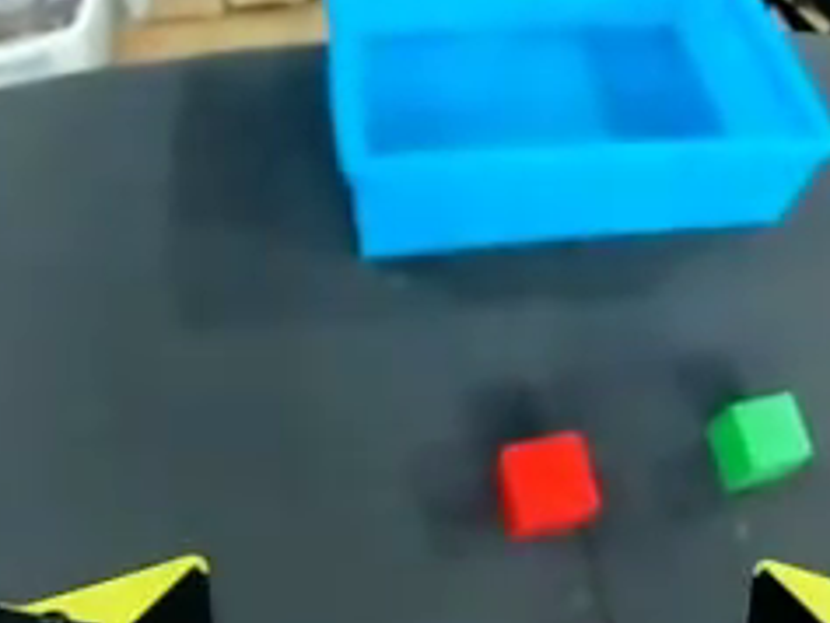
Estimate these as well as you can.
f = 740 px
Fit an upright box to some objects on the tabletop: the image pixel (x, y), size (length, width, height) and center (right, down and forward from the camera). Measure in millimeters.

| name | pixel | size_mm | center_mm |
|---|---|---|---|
| red cube | [548, 484] | [35, 34, 28] | [48, 70, 276] |
| green cube | [754, 442] | [34, 34, 28] | [144, 59, 286] |

